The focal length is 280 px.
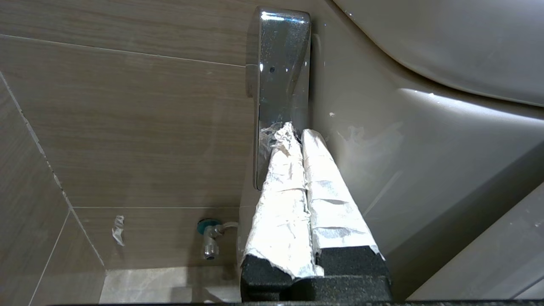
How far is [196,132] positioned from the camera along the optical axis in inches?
16.30

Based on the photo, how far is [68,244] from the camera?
20.56 inches

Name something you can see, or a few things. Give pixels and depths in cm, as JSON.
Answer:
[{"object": "chrome flush lever", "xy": [278, 76], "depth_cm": 13.9}]

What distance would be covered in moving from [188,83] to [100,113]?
0.411 ft

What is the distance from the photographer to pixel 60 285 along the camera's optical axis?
0.495 metres

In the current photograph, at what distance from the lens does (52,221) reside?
462mm

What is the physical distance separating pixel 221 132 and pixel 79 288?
0.484 metres

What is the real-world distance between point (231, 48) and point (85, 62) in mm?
166

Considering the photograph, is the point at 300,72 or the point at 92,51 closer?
the point at 300,72

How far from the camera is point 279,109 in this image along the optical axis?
0.145 metres

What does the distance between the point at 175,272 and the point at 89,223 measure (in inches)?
10.97

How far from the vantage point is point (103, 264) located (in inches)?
25.53

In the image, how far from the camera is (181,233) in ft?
2.006

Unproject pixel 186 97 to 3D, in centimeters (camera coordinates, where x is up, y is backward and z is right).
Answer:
(8.1, -36.5, -11.5)

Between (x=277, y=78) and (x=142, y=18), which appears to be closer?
(x=277, y=78)

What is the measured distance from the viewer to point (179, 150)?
43.3 centimetres

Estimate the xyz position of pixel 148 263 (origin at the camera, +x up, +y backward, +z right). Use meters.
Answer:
(-0.266, -0.683, -0.311)

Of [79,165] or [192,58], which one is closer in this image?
[192,58]
